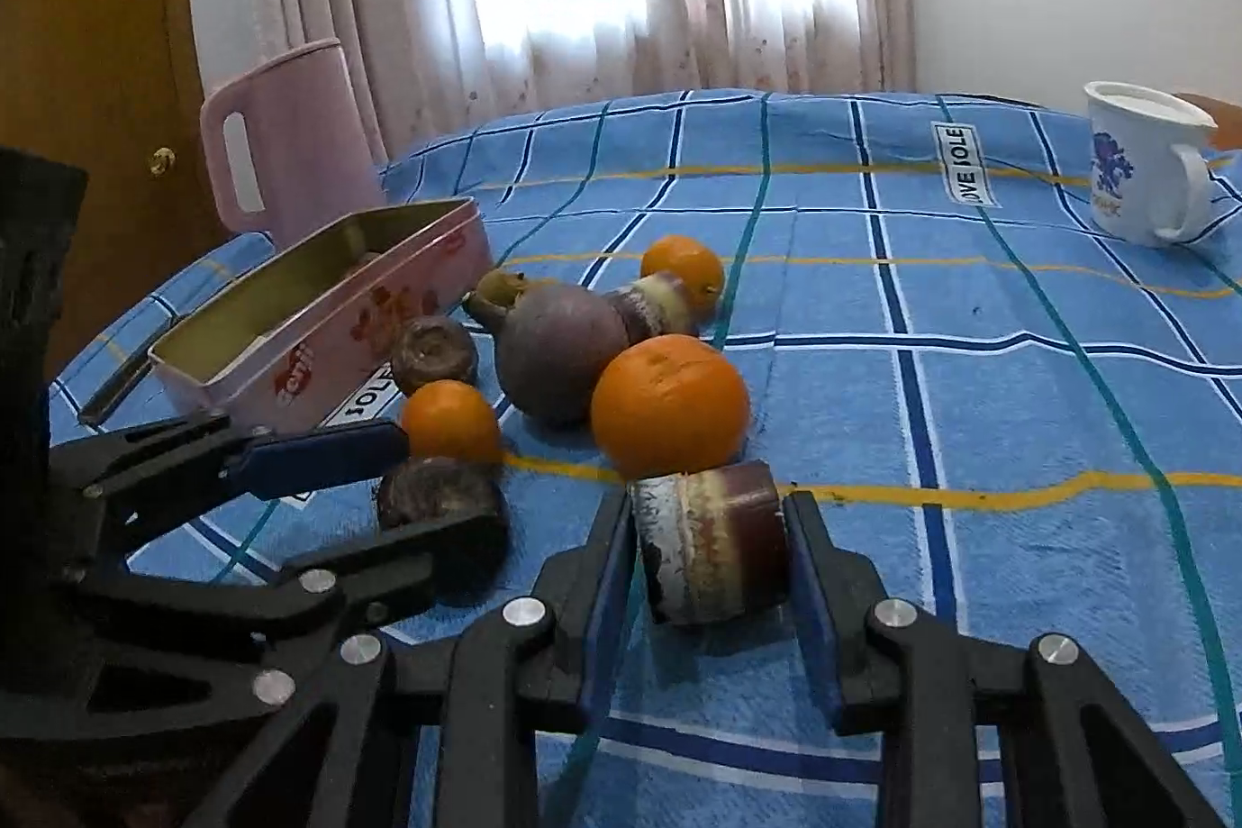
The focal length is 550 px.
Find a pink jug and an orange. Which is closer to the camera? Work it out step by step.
Pink jug: at (314, 168), depth ~ 43.0 cm
Orange: at (669, 404), depth ~ 15.1 cm
Depths: 15.1 < 43.0
Answer: orange
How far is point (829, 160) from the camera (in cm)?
40.1
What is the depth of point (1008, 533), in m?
0.13
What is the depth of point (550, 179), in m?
0.47
